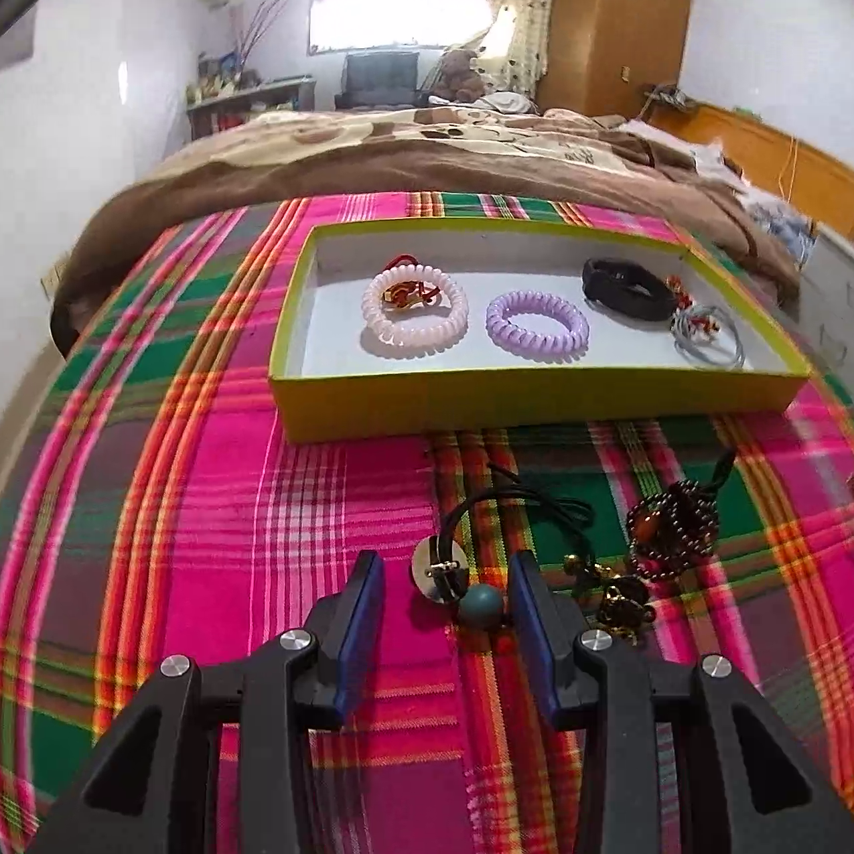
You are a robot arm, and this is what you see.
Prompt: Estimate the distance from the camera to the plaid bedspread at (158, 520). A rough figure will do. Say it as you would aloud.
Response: Thirteen centimetres.

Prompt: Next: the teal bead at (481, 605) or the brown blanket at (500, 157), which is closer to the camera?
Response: The teal bead.

